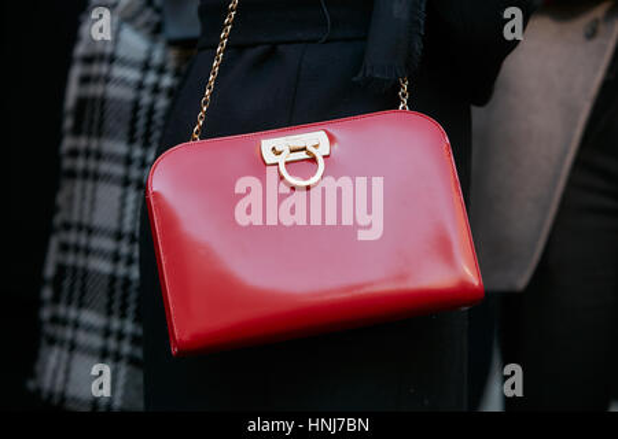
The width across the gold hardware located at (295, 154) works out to 0.052 meters.
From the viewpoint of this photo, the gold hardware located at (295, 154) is 0.700 meters away.
